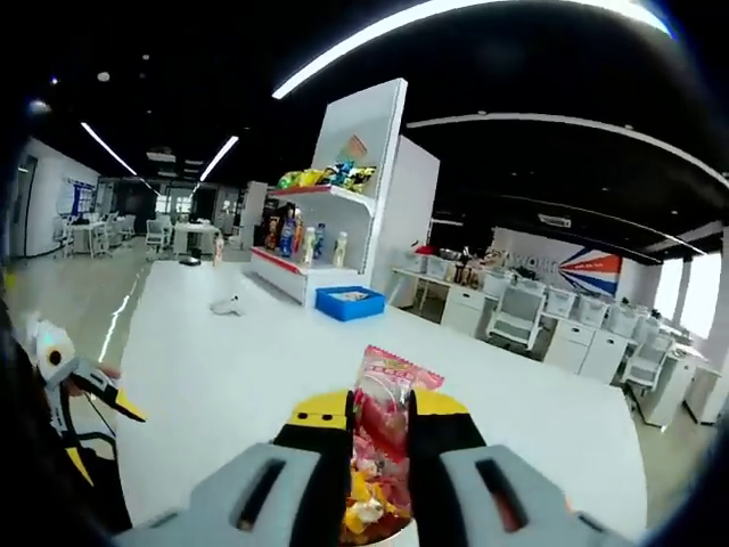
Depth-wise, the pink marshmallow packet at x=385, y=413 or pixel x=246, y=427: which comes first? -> The pink marshmallow packet at x=385, y=413.
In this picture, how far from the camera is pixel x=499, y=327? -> Roughly 6.7ft.
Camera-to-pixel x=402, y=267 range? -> Roughly 10.0ft.
